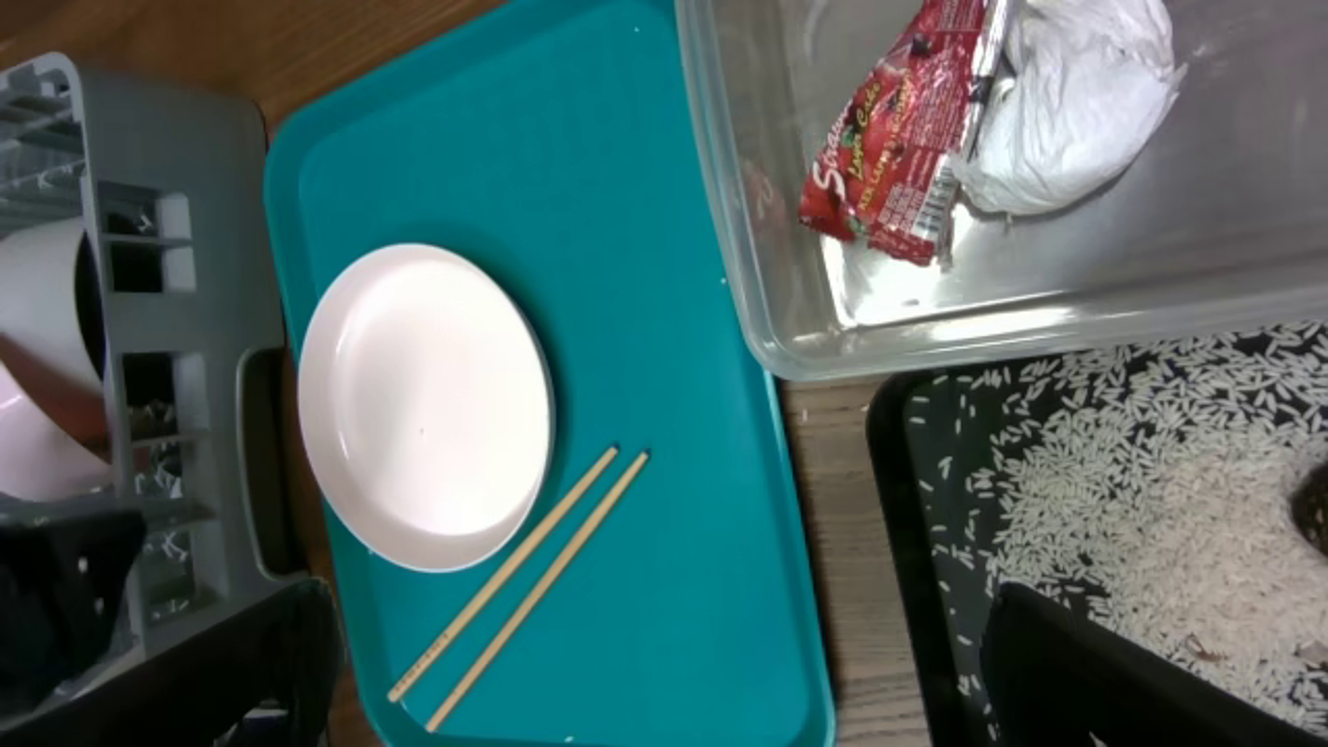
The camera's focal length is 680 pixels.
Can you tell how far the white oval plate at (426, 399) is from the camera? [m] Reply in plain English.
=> The photo places the white oval plate at (426, 399) at a depth of 0.404 metres.
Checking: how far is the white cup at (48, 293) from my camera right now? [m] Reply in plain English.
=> The white cup at (48, 293) has a depth from the camera of 0.349 metres.
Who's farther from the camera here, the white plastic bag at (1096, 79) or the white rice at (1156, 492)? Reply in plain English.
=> Of the white plastic bag at (1096, 79) and the white rice at (1156, 492), the more distant from the viewpoint is the white rice.
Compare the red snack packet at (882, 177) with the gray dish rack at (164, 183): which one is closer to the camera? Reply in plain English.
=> Of the two, the red snack packet at (882, 177) and the gray dish rack at (164, 183), the one nearest the camera is the red snack packet.
